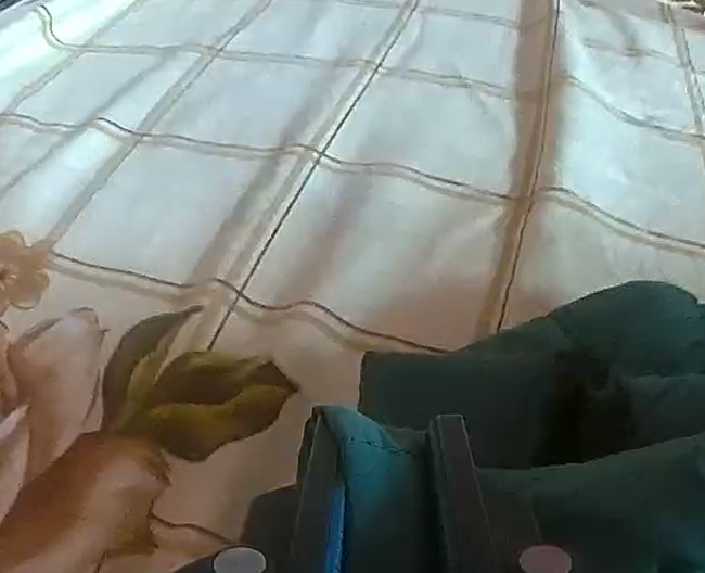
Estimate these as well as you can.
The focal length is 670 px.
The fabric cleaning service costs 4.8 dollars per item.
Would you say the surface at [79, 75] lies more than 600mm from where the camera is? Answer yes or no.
no

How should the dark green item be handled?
Grip firmly and lift slowly.

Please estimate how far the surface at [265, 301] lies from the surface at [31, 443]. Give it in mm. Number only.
108

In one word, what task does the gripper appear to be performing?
Grasping

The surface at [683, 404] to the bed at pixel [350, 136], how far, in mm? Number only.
229

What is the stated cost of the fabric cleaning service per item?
The stated cost is 4.8 dollars per item.

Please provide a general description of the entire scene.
A gripper is positioned over a light fabric surface decorated with grid lines and a floral pattern. A dark green cloth item lies at the lower right, with part of it between the gripper's jaws. Light falls across the fabric, which shows soft folds and shadows.

